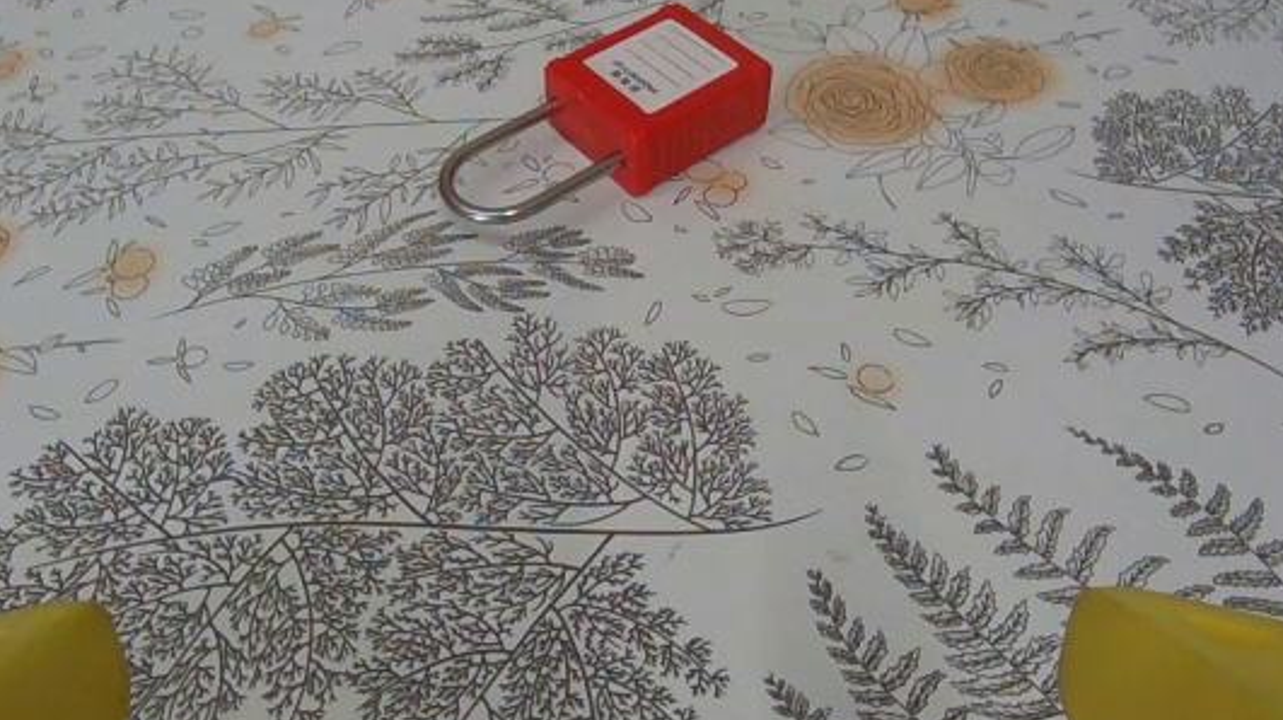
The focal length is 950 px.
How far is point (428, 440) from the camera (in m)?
0.194
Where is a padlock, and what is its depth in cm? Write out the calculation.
Pixel: (663, 90)
Edges: (568, 53), (635, 195)
Size in the image = √((635 − 568)² + (195 − 53)²) = 157 px
Real size ≈ 4.1 cm
Distance = focal length × real size / size in the image = 950 × 4.1 / 157 = 24.8 cm
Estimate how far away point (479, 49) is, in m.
0.281
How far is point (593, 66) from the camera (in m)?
0.240
